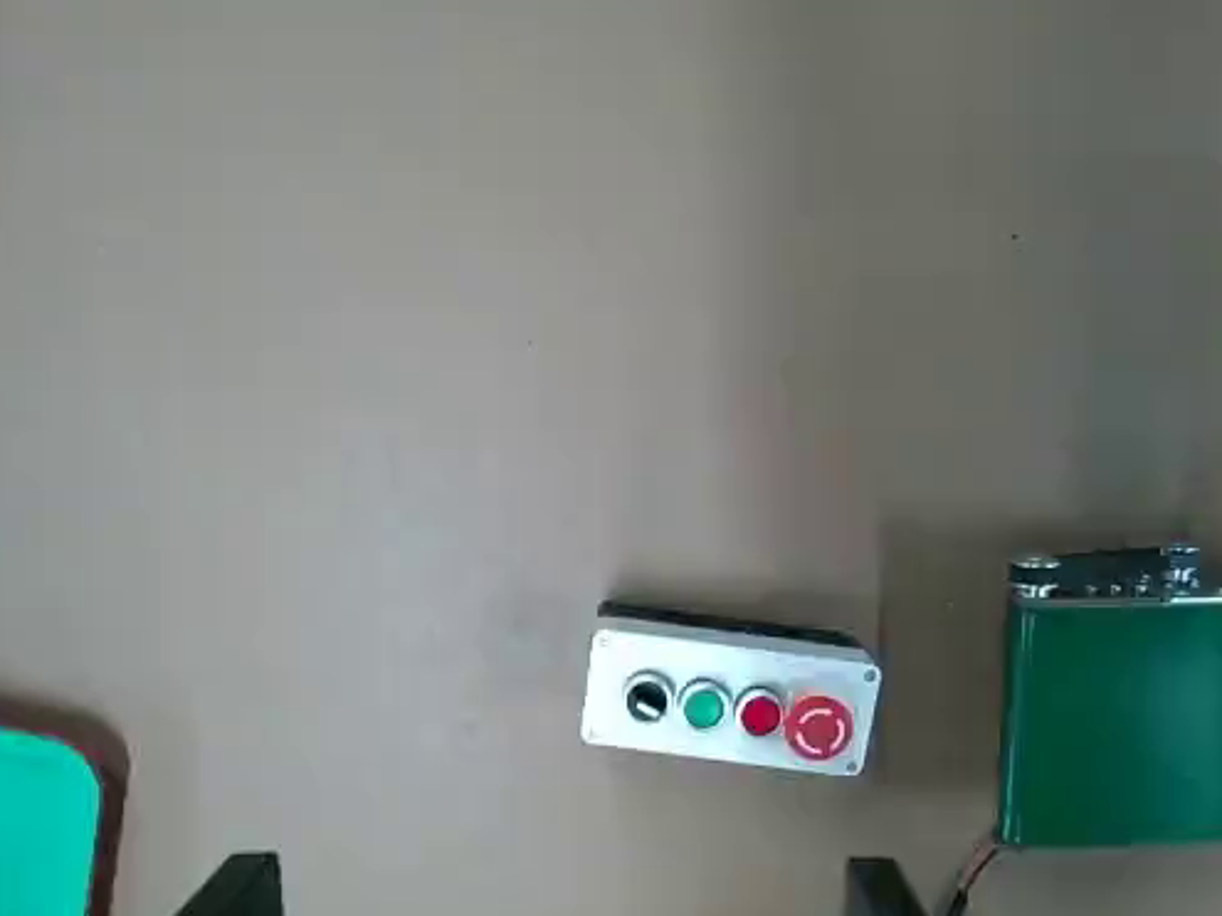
Question: In three-dimensional space, how far apart are the green button @ (702, 707) and the red button @ (818, 732)?
[a] 13 cm
[b] 7 cm
Answer: b

Question: For a two-finger grasp, how wide is the red button @ (818, 732)?
[a] 8 cm
[b] 2 cm
[c] 1 cm
[d] 4 cm
Answer: d

